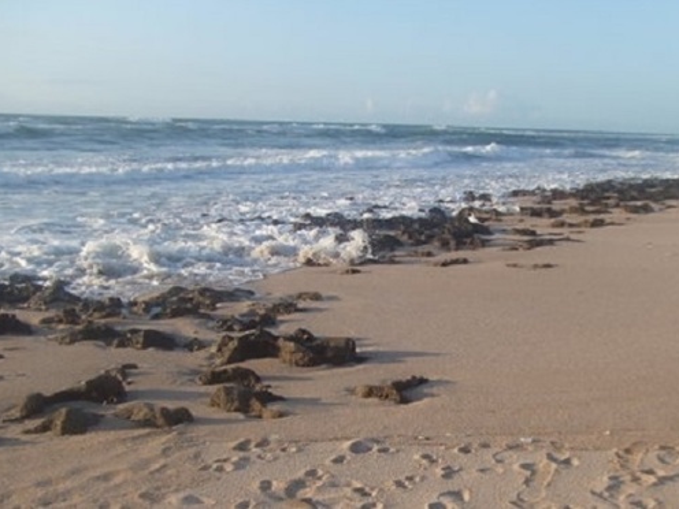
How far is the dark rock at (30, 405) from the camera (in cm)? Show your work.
Edge pixels: (40, 392), (20, 419)
Physical span ≈ 17.9 cm
Span in the image = sqrt((40 - 20)^2 + (419 - 392)^2) = 34 px
Focal length ≈ 820 px
Depth = focal length * physical span / span in the image = 820 * 17.9 / 34 = 431.7 cm
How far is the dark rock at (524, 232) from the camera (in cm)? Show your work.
Edge pixels: (512, 230), (537, 233)
Physical span ≈ 36.6 cm
Span in the image = sqrt((537 - 512)^2 + (233 - 230)^2) = 25 px
Depth = focal length * physical span / span in the image = 820 * 36.6 / 25 = 1200.5 cm
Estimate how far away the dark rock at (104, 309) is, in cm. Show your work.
Edge pixels: (78, 310), (124, 306)
Physical span ≈ 37.2 cm
Span in the image = sqrt((124 - 78)^2 + (310 - 306)^2) = 46 px
Depth = focal length * physical span / span in the image = 820 * 37.2 / 46 = 663.1 cm
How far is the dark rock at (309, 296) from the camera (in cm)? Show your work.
Edge pixels: (291, 297), (323, 297)
Physical span ≈ 28.5 cm
Span in the image = 323 - 291 = 32 px
Depth = focal length * physical span / span in the image = 820 * 28.5 / 32 = 730.3 cm
